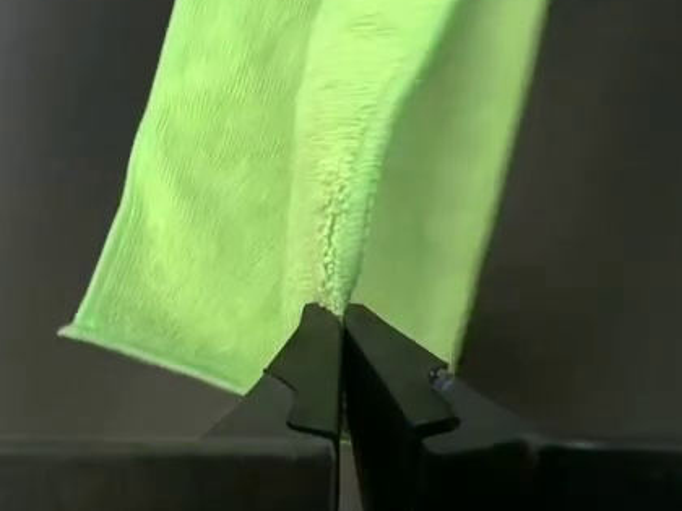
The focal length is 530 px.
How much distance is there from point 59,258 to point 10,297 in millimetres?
30

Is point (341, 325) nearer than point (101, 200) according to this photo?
Yes

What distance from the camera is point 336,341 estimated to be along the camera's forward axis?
87 mm

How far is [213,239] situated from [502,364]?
0.394 feet

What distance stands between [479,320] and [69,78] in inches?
8.18

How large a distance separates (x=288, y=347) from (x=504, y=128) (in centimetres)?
15.1

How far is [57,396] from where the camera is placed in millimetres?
215

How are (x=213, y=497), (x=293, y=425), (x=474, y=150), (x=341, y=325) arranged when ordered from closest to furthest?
1. (x=213, y=497)
2. (x=293, y=425)
3. (x=341, y=325)
4. (x=474, y=150)

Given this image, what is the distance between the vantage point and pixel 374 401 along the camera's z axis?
80mm

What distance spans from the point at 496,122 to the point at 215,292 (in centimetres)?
12.7

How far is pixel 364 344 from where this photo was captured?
0.283 feet

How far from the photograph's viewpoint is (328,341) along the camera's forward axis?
8.6cm

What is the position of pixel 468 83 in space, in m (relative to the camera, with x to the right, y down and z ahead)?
(0.047, -0.064, 0.199)

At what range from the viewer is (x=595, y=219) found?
0.198 metres

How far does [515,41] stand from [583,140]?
45mm

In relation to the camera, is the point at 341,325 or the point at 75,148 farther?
the point at 75,148

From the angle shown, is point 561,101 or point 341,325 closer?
point 341,325

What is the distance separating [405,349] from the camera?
0.085 meters

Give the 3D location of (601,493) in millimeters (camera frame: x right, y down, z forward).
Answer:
(18, 16, 38)

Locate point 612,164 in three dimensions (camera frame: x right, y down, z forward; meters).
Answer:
(0.098, -0.033, 0.200)

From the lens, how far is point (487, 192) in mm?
200

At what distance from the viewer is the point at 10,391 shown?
8.58 inches

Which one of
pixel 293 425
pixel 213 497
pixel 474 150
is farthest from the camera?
pixel 474 150
